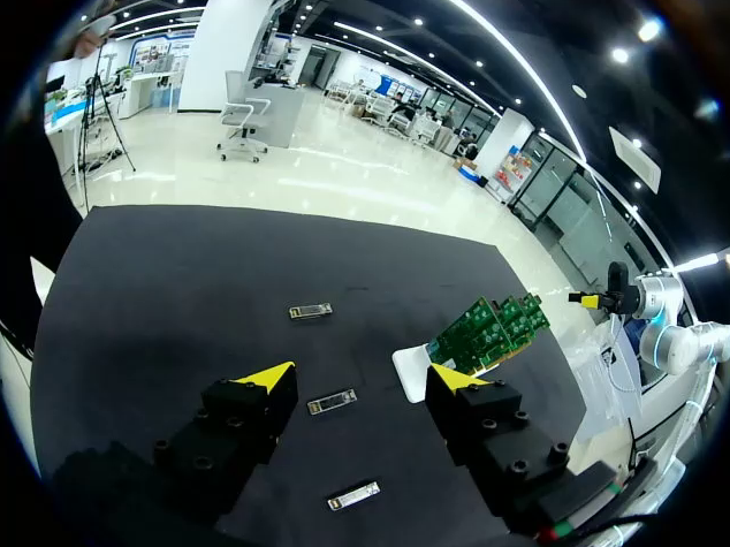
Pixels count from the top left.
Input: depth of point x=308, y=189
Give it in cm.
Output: 208.6
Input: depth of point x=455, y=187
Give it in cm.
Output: 420.6
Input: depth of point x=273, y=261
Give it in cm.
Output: 35.4
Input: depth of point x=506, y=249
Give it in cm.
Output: 307.3
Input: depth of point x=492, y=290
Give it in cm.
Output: 58.4
